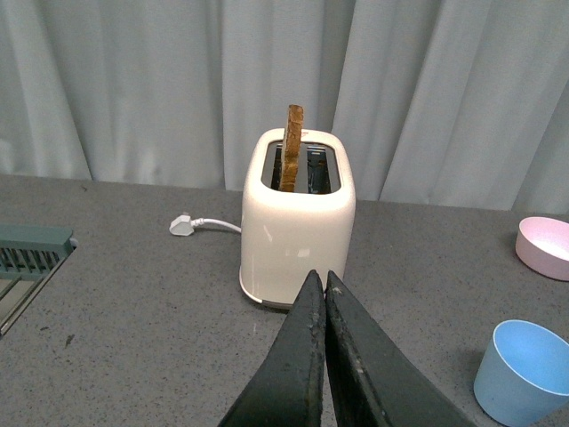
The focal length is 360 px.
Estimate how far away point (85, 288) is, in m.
0.47
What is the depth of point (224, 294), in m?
0.47
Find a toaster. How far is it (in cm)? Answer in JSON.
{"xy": [295, 233], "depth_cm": 37.9}
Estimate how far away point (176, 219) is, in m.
0.57
